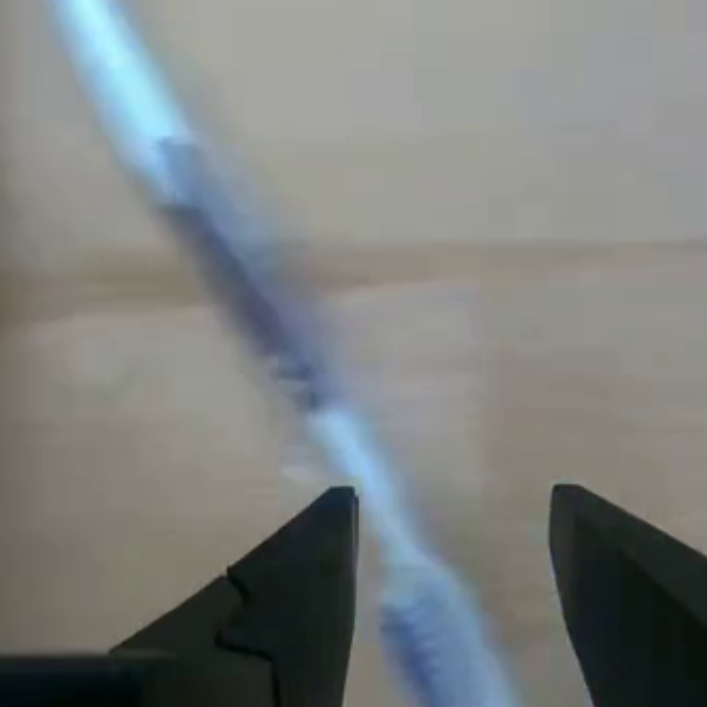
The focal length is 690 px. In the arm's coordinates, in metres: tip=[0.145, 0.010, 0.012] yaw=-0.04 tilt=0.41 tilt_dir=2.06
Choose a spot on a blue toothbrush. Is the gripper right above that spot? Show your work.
Blue toothbrush: pixel (279, 323)
Going straight down, the gripper lands at: (466, 486)
Gap right in the image ≈ -0.039 m
Gap up in the image ≈ 0.032 m
Image right, in the arm's axes = (cos(yaw), sin(yaw)) = (cos(-0.04), sin(-0.04)) = (0.999, -0.040)
Image up, in the arm's axes = (-sin(yaw), cos(yaw)) = (0.040, 0.999)
Move = gap right × image right + gap up × image up = -0.039 × (0.999, -0.040) + 0.032 × (0.040, 0.999) = (-0.038, 0.034) m
Goal = tip + move = (0.145, 0.010) + (-0.038, 0.034) = (0.107, 0.044) m
Length of the move = √((-0.038)² + 0.034²) = 0.051 m
Lined up (within 0.02 m)? 0.051 ≥ 0.02, so no
